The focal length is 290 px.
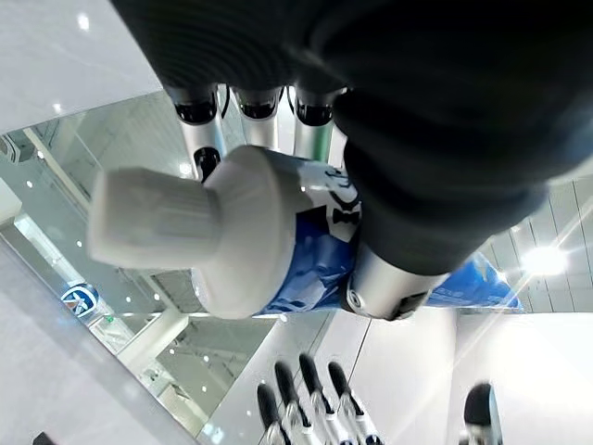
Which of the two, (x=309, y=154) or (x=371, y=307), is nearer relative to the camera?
(x=371, y=307)

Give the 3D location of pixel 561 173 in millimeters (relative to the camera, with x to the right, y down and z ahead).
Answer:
(50, -13, 55)

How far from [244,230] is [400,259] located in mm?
42

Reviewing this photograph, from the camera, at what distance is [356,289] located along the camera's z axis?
0.090 m

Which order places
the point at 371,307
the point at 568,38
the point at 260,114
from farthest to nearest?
1. the point at 260,114
2. the point at 371,307
3. the point at 568,38

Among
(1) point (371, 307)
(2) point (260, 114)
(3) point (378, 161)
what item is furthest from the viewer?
(2) point (260, 114)

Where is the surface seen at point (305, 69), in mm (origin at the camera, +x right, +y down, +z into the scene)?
(1, -40, 67)

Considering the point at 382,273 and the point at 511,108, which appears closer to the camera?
the point at 511,108

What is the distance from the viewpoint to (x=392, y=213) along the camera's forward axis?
68mm

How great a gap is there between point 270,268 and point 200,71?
5.1 cm

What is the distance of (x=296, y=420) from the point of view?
20.5 centimetres

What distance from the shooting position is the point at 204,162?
129 millimetres

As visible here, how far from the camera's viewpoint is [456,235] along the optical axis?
65 mm

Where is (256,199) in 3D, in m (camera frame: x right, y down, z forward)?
(-0.012, -0.010, 0.071)

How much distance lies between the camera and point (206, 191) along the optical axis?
7.1 cm

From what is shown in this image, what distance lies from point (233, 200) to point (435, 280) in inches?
2.38

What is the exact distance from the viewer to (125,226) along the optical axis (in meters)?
0.058

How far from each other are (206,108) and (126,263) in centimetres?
7.4

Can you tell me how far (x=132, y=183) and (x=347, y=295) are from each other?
0.066m

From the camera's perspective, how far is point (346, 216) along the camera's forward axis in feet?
0.277

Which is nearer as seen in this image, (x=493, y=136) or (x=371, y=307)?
(x=493, y=136)

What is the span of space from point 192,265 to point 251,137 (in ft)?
0.290

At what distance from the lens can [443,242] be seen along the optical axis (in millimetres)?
68
